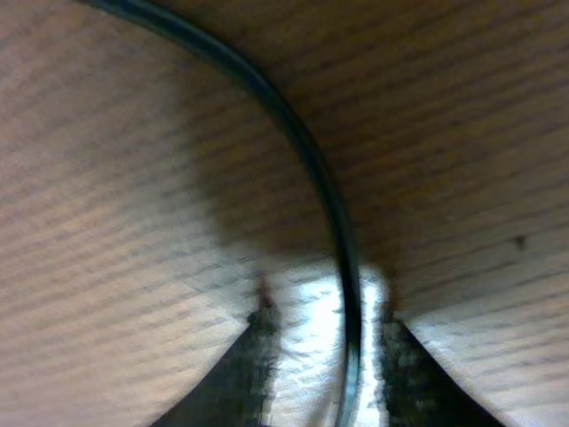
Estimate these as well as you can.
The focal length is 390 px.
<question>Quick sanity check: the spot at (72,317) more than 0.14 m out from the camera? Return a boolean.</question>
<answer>False</answer>
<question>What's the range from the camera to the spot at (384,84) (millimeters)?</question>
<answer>69 mm.</answer>
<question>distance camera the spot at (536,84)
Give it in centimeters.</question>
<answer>6.4 cm.</answer>
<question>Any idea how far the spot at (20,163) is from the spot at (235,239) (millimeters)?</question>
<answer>50 mm.</answer>
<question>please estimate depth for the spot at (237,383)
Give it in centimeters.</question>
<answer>6.8 cm.</answer>
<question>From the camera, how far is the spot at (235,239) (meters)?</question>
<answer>0.089 m.</answer>
